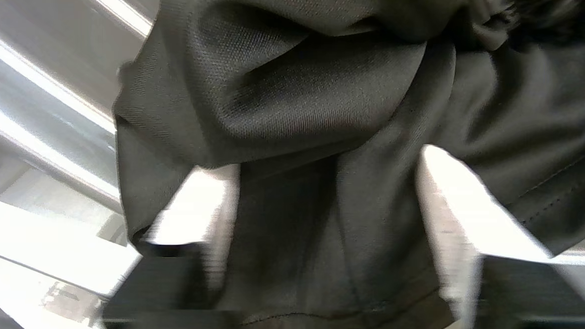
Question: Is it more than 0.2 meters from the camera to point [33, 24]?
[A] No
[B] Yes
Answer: [A] No

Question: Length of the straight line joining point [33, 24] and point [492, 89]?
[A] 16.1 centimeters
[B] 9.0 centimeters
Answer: [A] 16.1 centimeters

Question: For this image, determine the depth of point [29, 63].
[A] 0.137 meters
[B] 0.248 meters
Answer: [A] 0.137 meters

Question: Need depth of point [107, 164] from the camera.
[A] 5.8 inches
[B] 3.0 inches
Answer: [A] 5.8 inches

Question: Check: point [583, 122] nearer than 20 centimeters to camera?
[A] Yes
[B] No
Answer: [A] Yes

